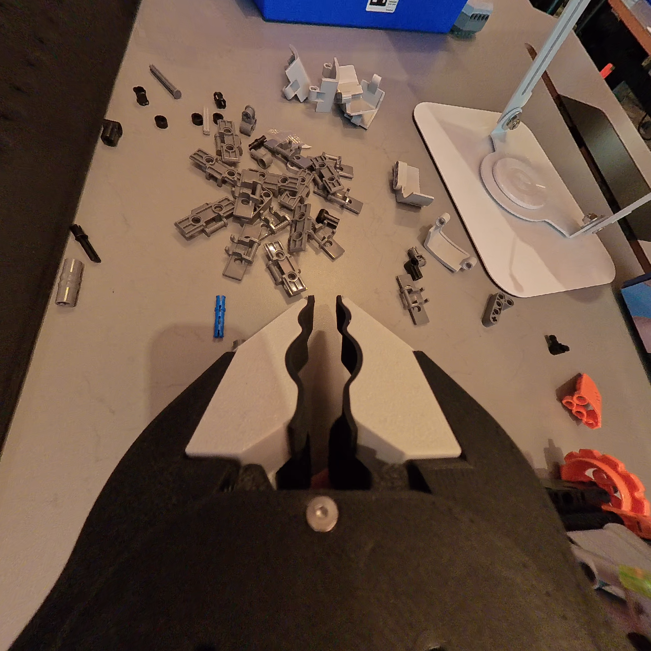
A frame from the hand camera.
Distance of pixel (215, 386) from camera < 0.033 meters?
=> no
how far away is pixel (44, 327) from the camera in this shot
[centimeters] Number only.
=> 12.9
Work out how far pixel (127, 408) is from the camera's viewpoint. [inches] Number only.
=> 5.0
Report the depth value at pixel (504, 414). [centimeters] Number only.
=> 18.2
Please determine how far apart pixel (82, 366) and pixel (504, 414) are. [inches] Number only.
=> 9.5
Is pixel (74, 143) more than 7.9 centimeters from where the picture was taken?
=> yes
